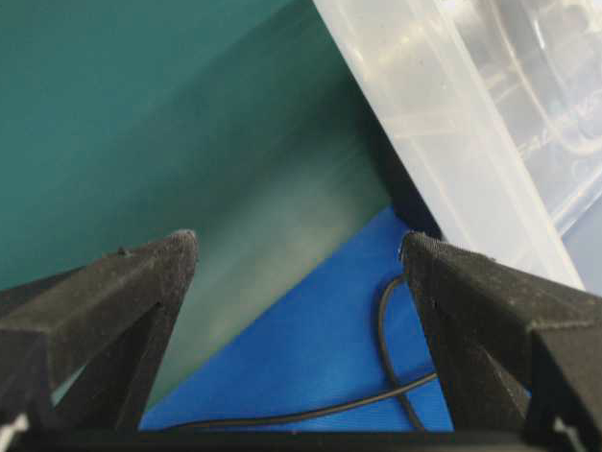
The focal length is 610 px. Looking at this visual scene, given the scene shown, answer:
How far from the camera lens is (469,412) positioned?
0.124 m

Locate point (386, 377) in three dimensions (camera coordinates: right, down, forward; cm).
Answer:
(4.2, 7.4, 30.1)

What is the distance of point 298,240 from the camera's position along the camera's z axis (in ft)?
1.115

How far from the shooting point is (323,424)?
0.956ft

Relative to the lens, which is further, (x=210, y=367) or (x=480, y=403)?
(x=210, y=367)

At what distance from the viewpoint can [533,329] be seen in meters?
0.093

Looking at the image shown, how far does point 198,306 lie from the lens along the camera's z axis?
31.8cm

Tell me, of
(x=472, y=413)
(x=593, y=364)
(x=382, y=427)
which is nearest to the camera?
(x=593, y=364)

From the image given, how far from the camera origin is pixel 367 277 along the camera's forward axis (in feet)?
1.090

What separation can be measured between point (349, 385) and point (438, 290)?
0.573 feet

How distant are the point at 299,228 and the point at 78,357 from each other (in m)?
0.246

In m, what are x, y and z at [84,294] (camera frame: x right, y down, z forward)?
(-0.039, 0.012, 0.109)

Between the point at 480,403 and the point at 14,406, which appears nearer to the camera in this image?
the point at 14,406

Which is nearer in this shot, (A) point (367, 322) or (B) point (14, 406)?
(B) point (14, 406)

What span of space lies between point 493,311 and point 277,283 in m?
0.232

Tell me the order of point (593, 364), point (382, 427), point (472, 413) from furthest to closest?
point (382, 427)
point (472, 413)
point (593, 364)

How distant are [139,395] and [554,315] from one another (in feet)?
0.276

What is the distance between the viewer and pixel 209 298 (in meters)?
0.320

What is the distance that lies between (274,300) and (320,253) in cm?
3.7

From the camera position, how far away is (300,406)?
0.295 meters

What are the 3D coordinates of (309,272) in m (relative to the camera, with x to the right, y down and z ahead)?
(0.005, 0.025, 0.338)

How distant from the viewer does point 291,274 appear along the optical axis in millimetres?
335
